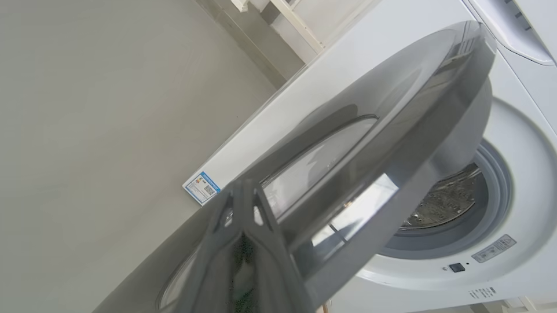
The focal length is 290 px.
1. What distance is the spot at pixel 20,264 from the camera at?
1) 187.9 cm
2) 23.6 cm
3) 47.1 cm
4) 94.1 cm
3)
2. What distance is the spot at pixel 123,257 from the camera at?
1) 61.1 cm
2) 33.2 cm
1)
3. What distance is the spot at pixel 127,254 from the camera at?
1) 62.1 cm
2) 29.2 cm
1)
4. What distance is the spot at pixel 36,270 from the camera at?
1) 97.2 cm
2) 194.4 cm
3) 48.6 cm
3)
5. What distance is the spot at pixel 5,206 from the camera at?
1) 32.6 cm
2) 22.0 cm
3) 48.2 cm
3)
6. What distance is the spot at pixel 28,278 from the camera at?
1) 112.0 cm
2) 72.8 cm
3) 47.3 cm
3)
